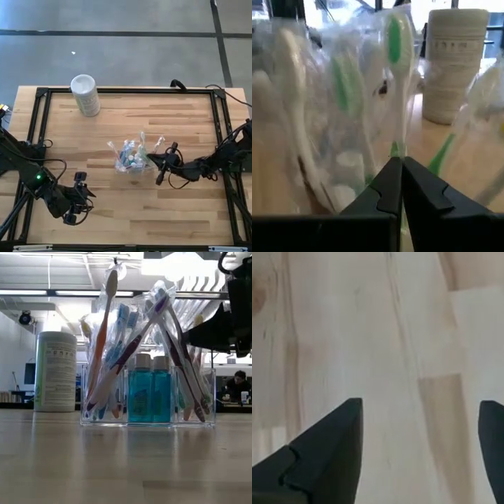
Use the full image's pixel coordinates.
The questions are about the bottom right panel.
Depth to pixel <453, 432>, please. [cm] Tell me briefly.
The picture puts pixel <453, 432> at a depth of 24.3 cm.
Depth to pixel <429, 378>, please. [cm] Tell me briefly.
The picture puts pixel <429, 378> at a depth of 25.9 cm.
Depth to pixel <399, 357>, please. [cm] Tell me briefly.
The picture puts pixel <399, 357> at a depth of 26.7 cm.
Depth to pixel <258, 432>, please. [cm] Tell me briefly.
The picture puts pixel <258, 432> at a depth of 24.9 cm.
